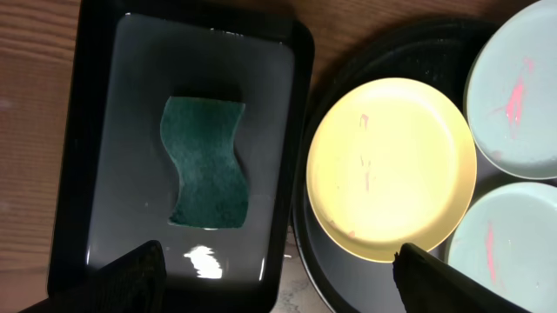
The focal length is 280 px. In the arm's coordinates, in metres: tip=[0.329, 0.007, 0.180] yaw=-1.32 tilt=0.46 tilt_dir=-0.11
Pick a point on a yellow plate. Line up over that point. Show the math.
Yellow plate: at (392, 173)
Spot straight below the gripper: (248, 188)
Error right in the image ≈ 0.154 m
Error up in the image ≈ 0.011 m
Image right, in the arm's axes = (cos(yaw), sin(yaw)) = (cos(-1.32), sin(-1.32)) = (0.248, -0.969)
Image up, in the arm's axes = (-sin(yaw), cos(yaw)) = (0.969, 0.248)
Move = error right × image right + error up × image up = 0.154 × (0.248, -0.969) + 0.011 × (0.969, 0.248) = (0.049, -0.146) m
Goal = tip + move = (0.329, 0.007) + (0.049, -0.146) = (0.378, -0.139) m
Length of the move = √(0.049² + (-0.146)²) = 0.154 m
Lined up to begin with (within 0.02 m)? 0.154 ≥ 0.02, so no
